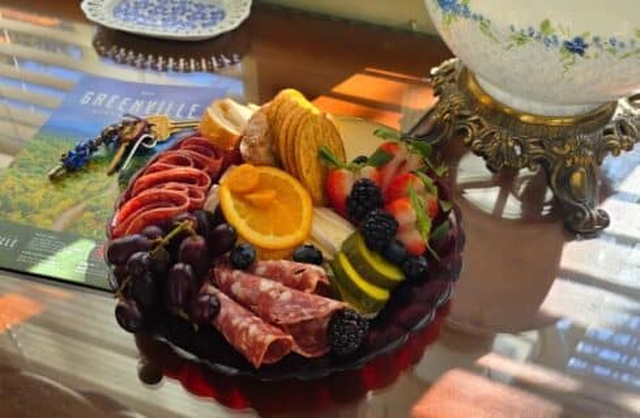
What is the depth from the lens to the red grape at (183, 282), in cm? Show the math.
Edges: (182, 262), (181, 308)
Real span across the view ≈ 3.8 cm
Apparent span = sqrt((182 - 181)^2 + (308 - 262)^2) = 46 px
Focal length ≈ 800 px
Distance from the camera = focal length * real span / apparent span = 800 * 3.8 / 46 = 66.1 cm
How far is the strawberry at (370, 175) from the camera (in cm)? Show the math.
Edges: (359, 170), (380, 176)
Real span across the view ≈ 2.1 cm
Apparent span = sqrt((380 - 359)^2 + (176 - 170)^2) = 22 px
Distance from the camera = focal length * real span / apparent span = 800 * 2.1 / 22 = 76.4 cm
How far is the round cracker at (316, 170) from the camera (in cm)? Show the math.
Edges: (308, 114), (322, 205)
Real span across the view ≈ 8.9 cm
Apparent span = sqrt((322 - 308)^2 + (205 - 114)^2) = 92 px
Distance from the camera = focal length * real span / apparent span = 800 * 8.9 / 92 = 77.4 cm
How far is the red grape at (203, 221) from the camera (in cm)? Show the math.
Edges: (203, 209), (203, 236)
Real span across the view ≈ 2.4 cm
Apparent span = 236 - 209 = 27 px
Distance from the camera = focal length * real span / apparent span = 800 * 2.4 / 27 = 71.1 cm
